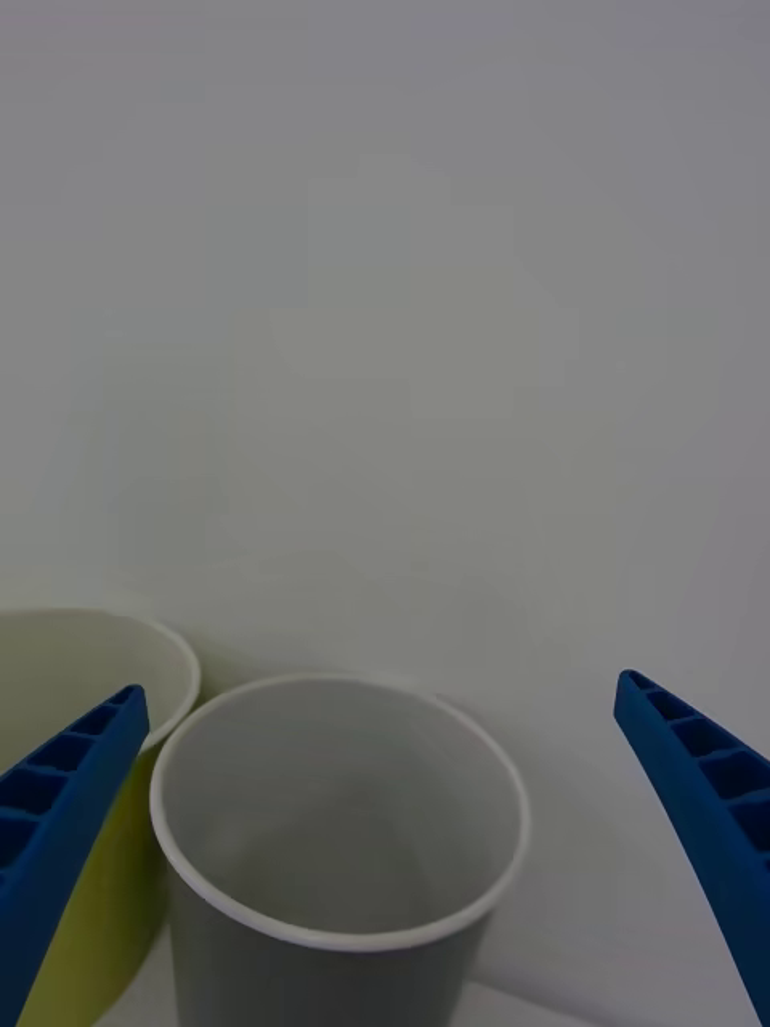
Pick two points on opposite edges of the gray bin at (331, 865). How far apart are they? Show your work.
True size ≈ 17.4 cm
Opposite edges: (162, 851), (525, 851)
Size in the image = 525 - 162 = 363 px
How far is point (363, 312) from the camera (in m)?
0.392
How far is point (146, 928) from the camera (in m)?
0.450
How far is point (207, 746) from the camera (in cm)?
39.0
